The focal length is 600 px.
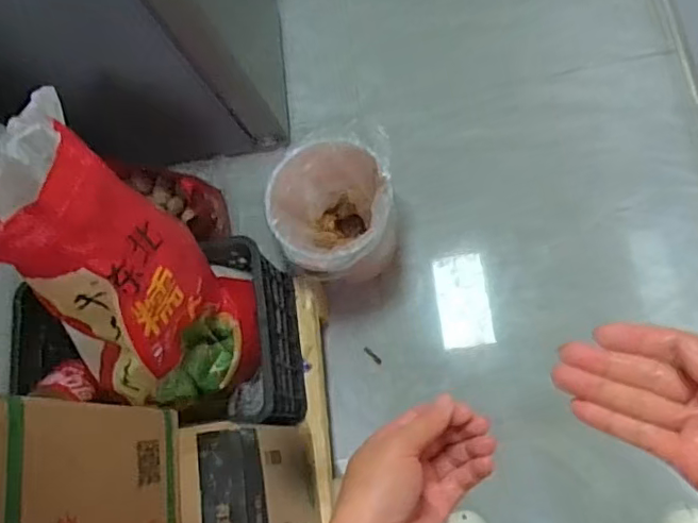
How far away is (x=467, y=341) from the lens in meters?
1.26

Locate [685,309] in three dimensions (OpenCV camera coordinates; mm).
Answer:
(703, 101, 1234)

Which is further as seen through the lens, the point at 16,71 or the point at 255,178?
the point at 255,178

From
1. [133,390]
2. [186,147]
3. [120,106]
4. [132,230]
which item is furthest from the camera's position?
[186,147]

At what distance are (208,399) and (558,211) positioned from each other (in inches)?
33.20

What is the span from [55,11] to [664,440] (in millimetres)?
1167

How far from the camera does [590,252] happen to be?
130.3 cm

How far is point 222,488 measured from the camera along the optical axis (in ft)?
2.54

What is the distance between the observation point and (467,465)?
407mm

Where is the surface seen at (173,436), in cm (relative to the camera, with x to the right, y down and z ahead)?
(-23.0, 23.0, 79.4)

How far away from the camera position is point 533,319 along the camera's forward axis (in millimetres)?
1282

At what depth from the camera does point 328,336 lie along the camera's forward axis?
1304 millimetres

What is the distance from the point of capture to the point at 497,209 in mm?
1342

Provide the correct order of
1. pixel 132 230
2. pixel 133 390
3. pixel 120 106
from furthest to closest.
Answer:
1. pixel 120 106
2. pixel 133 390
3. pixel 132 230

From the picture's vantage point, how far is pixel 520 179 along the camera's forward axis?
133.3cm

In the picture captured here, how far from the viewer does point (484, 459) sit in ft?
1.29

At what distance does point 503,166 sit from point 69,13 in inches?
36.17

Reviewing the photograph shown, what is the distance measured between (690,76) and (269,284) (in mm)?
1063

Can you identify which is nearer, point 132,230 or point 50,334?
point 132,230

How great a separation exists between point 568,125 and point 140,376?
101.3 cm

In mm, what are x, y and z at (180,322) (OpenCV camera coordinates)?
(-245, 89, 877)

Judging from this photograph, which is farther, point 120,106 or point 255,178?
point 255,178

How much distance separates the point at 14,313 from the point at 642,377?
1040 millimetres
